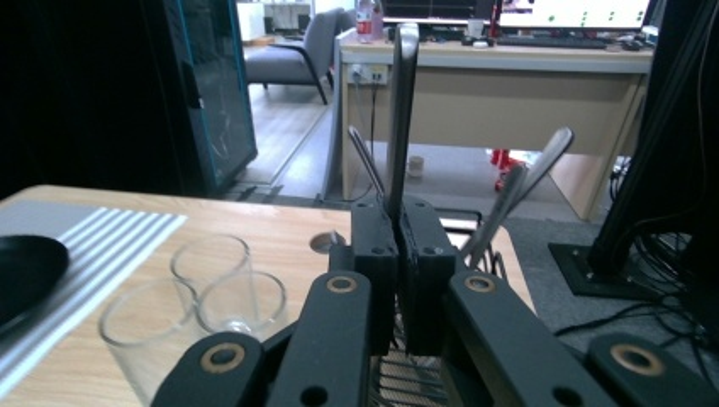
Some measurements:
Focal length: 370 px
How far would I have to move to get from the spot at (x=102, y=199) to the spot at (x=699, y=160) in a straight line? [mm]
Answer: 1501 millimetres
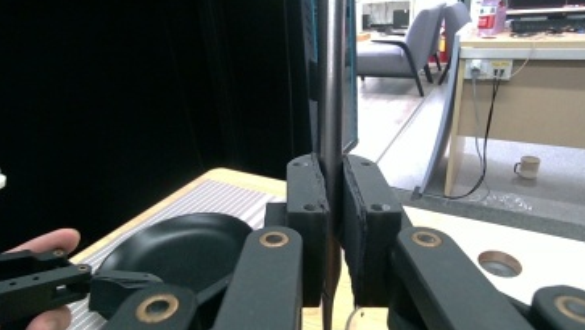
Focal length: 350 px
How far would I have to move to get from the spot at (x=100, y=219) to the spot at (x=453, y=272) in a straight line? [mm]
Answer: 1430 millimetres
